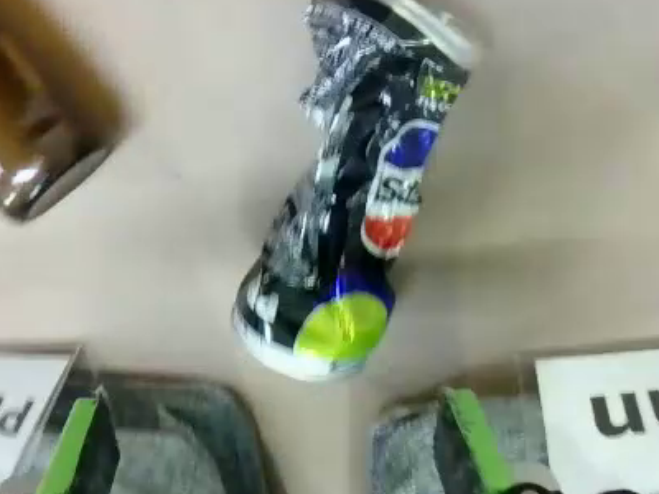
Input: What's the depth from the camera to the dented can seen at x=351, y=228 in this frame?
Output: 19.3 cm.
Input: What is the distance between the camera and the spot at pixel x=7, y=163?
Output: 19.5 cm.
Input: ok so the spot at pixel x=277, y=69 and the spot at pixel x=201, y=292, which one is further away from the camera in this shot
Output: The spot at pixel x=201, y=292.
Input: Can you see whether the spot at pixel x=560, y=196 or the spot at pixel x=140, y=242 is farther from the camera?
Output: The spot at pixel x=140, y=242.
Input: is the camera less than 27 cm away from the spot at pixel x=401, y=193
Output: Yes.
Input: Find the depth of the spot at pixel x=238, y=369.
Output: 27.3 cm.
